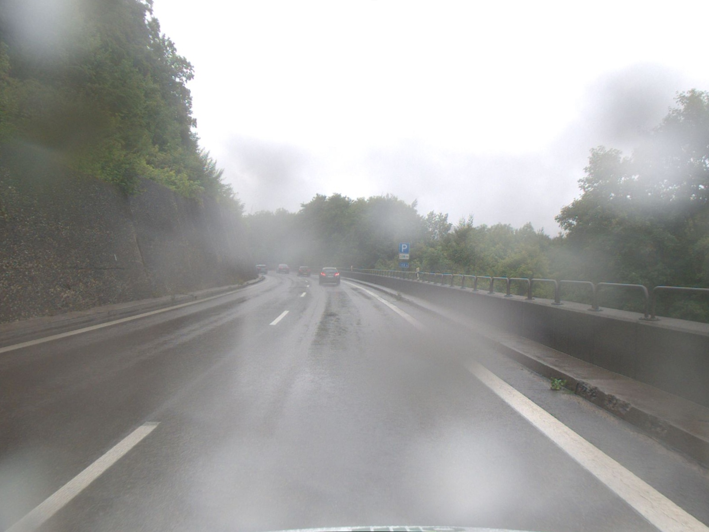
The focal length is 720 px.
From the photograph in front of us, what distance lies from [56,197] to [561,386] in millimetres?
16389

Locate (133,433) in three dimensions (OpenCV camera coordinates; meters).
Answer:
(-2.04, 1.47, 6.66)

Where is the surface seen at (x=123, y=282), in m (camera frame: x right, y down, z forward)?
(-7.92, 0.54, 24.71)

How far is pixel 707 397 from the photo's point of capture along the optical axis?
7.07 m

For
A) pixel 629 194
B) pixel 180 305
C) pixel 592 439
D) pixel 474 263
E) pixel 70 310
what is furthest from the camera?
pixel 474 263

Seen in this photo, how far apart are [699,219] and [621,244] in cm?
484

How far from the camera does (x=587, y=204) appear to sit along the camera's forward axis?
3221 centimetres

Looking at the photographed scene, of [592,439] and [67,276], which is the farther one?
[67,276]

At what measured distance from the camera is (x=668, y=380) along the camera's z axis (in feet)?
26.2

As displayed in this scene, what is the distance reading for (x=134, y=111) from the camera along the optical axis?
61982 millimetres

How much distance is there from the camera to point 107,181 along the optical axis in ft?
90.7

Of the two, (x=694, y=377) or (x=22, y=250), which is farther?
(x=22, y=250)

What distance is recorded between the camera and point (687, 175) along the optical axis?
98.5 ft

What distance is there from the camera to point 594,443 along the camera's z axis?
630cm

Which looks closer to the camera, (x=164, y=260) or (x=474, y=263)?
(x=164, y=260)

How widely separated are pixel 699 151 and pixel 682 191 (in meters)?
1.66

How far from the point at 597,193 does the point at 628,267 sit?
3.51 metres

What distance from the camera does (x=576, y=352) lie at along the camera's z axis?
11106 mm

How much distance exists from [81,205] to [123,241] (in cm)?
379

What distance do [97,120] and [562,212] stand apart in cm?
2196

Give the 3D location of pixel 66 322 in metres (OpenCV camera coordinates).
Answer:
(-6.81, 1.26, 17.10)

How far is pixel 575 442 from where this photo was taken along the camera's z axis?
20.8ft

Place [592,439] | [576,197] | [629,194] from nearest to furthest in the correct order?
[592,439]
[629,194]
[576,197]
